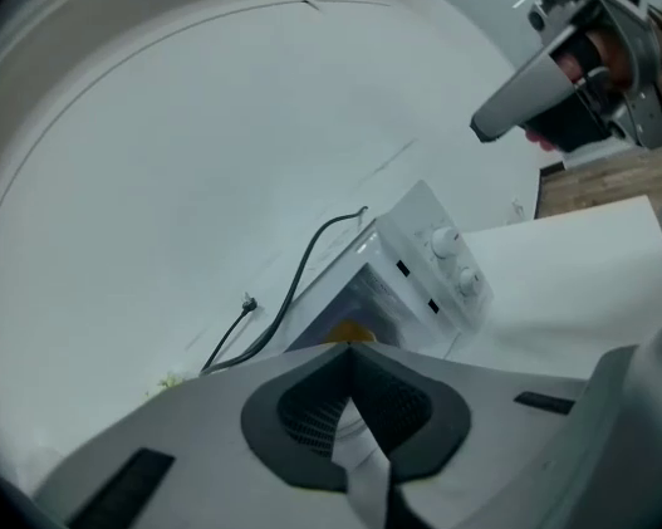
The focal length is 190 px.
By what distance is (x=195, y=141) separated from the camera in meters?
0.458

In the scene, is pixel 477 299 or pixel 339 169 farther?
pixel 339 169

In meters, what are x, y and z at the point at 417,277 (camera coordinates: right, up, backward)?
(0.118, -0.019, -0.243)

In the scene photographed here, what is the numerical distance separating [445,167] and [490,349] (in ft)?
2.729

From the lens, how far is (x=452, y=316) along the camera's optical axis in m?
0.249

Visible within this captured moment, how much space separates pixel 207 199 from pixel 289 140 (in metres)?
0.312

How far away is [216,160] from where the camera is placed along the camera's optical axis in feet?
1.569

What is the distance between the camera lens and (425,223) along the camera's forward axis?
21.3 cm

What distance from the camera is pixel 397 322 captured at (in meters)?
0.320

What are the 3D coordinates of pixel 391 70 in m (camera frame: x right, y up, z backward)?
(0.292, 1.012, -0.669)

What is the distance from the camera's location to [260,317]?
1.452 feet

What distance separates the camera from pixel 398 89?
26.49 inches

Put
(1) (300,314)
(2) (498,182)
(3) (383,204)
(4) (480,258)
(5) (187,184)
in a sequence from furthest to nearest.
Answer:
(2) (498,182) > (3) (383,204) > (5) (187,184) > (4) (480,258) > (1) (300,314)

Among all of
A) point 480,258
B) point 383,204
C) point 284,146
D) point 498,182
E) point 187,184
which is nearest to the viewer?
point 480,258

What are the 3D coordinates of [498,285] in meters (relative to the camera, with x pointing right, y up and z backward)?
(0.310, -0.047, -0.279)

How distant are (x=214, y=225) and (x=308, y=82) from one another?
64.8 cm

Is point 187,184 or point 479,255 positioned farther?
point 187,184

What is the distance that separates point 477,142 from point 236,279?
146.5 centimetres

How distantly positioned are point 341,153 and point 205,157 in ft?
1.425

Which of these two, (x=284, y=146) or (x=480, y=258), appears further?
(x=284, y=146)

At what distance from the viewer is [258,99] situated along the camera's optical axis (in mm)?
506

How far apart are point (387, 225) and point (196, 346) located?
0.567m

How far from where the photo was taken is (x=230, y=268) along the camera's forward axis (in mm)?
489
